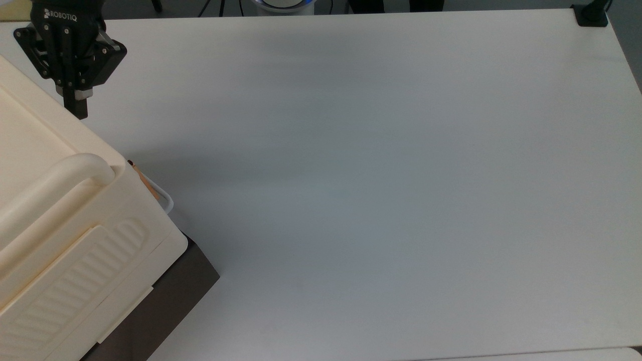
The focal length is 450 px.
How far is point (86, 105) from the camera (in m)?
0.514
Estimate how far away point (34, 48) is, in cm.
49.0
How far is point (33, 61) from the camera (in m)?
0.495
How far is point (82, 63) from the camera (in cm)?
49.1
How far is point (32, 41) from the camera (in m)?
0.492
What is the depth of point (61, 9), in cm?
46.2
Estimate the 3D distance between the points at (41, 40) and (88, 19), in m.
0.081
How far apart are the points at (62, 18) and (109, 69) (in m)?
0.065
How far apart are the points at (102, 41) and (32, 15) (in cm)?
8.2
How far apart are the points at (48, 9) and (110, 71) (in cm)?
8.1
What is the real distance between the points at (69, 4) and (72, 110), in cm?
11.9
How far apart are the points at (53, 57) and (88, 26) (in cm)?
5.7
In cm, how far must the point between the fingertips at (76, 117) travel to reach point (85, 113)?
1.5
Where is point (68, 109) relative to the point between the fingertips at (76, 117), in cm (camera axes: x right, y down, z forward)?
-0.2, -0.8, -1.4
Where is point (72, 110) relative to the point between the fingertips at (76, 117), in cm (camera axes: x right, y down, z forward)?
0.4, -0.6, -1.6
